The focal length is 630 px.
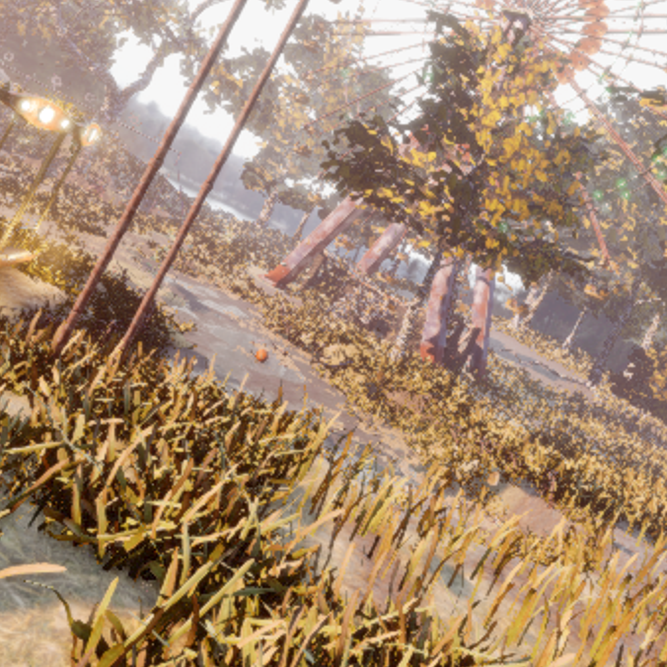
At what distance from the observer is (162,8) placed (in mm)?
54370

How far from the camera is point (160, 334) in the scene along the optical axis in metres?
22.3

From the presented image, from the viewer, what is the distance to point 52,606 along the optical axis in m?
6.29

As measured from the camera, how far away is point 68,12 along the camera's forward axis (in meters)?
75.6

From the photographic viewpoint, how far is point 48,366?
10410 mm

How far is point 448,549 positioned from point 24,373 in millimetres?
7024

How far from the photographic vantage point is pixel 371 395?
2855cm

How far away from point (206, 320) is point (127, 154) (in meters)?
41.7

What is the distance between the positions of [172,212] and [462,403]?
44093mm

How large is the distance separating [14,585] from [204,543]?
164 cm

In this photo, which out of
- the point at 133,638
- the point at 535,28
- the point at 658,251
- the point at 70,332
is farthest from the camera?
the point at 658,251

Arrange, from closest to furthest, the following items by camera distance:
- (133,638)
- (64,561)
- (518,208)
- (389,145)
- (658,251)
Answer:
(133,638) < (64,561) < (518,208) < (389,145) < (658,251)

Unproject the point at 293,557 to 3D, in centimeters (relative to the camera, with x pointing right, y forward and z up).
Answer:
(-41, 802, -254)

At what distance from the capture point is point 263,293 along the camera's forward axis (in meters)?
43.4

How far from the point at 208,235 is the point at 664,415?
135 feet

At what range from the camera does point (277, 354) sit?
95.4 feet

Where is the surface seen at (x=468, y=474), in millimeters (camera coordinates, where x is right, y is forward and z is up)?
(4406, 20707, -4376)

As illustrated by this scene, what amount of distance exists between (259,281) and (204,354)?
26.1 meters

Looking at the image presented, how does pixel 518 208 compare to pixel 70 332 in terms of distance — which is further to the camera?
pixel 518 208

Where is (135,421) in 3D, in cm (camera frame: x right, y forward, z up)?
(-287, 1015, -121)

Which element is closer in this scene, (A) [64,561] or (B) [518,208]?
(A) [64,561]

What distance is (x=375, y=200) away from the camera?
31.9 metres

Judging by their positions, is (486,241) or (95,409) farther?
(486,241)
